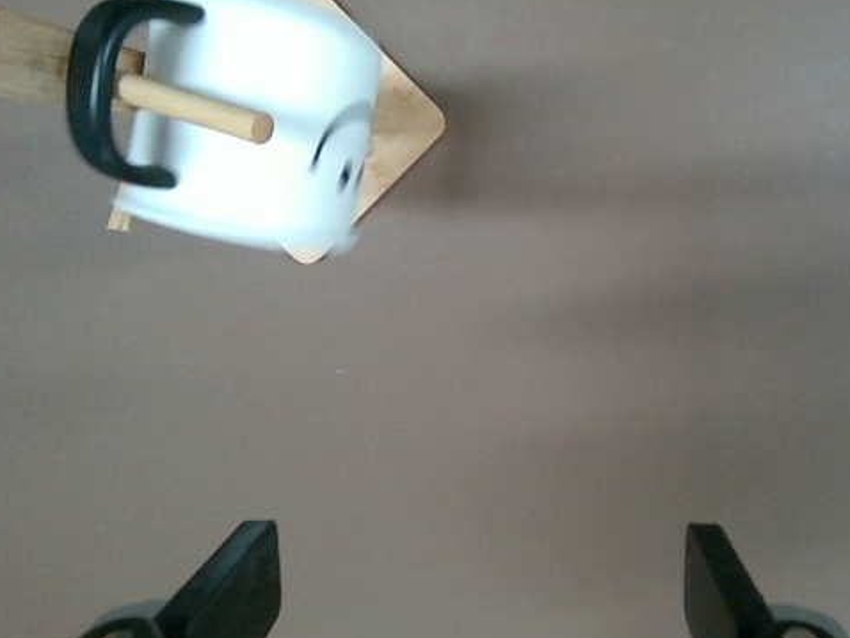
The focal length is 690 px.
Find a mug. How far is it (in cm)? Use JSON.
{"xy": [233, 43], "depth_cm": 23.2}
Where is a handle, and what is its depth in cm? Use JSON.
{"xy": [100, 36], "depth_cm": 21.3}
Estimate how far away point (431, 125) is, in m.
0.519
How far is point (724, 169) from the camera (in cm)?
53.7
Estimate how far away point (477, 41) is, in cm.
51.7
